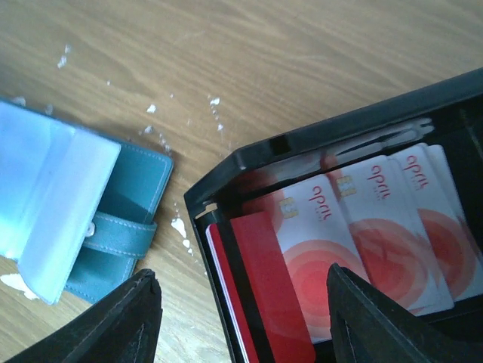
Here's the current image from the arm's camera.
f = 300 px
[request] Would the gripper fingertips be able to reach the black plastic bin seen at 451,102 by moving at most 40 mm in a straight line? (Y/N)
[reply] N.
[request] in this photo, which way does the black plastic bin seen at 451,102 have to slide to end up at the card: right or left?
[reply] left
[request] The card is fixed in place. Closer to the camera or farther from it: which way does the black plastic bin seen at 451,102 have to go to reach it?
[reply] farther
[request] Which direction in the image, down or up, should the card be moved toward the black plastic bin seen at 451,102?
[reply] up
